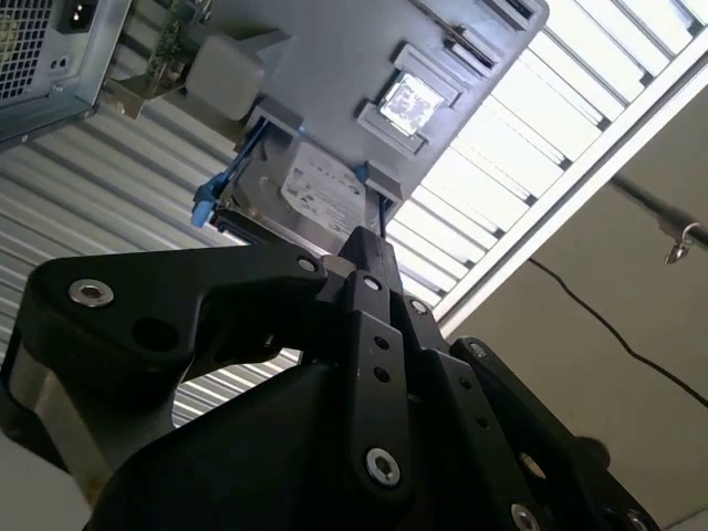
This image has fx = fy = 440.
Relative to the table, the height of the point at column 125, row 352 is 31 centimetres.
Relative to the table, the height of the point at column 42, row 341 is 30 centimetres.
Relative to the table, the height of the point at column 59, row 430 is 31 centimetres.
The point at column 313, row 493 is 32 centimetres above the table.
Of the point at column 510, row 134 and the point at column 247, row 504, the point at column 247, row 504 is higher.
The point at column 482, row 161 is 0 centimetres above the table.
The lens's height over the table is 35 centimetres.
